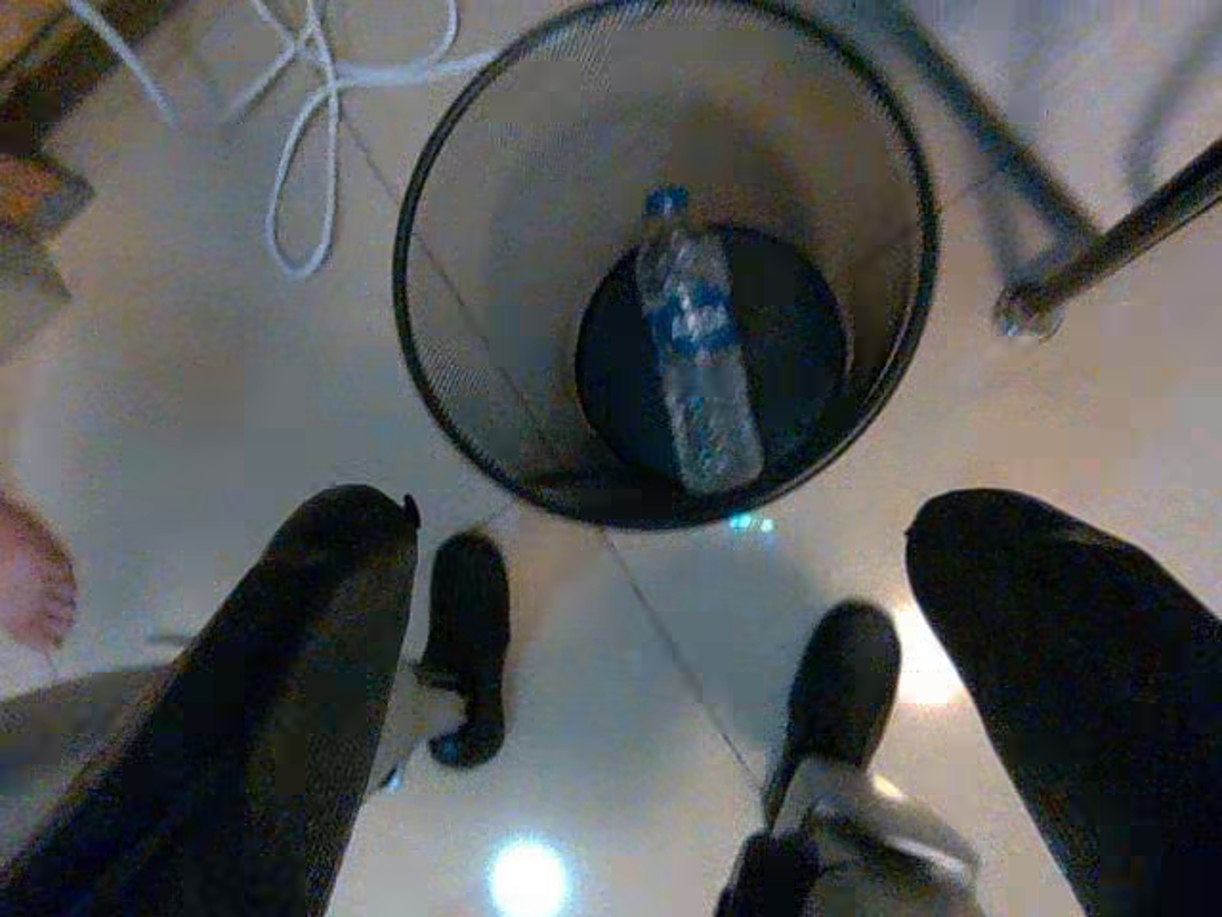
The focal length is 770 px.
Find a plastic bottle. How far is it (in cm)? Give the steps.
Pixel: (680, 258)
Opposite edges: (655, 347), (735, 330)
Apparent size = sqrt((735 - 655)^2 + (347 - 330)^2) = 82 px
Actual size ≈ 5.3 cm
Distance from the camera = focal length * actual size / apparent size = 770 * 5.3 / 82 = 49.8 cm
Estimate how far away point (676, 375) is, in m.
0.512
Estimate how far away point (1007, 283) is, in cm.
53.7
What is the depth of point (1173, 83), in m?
0.438
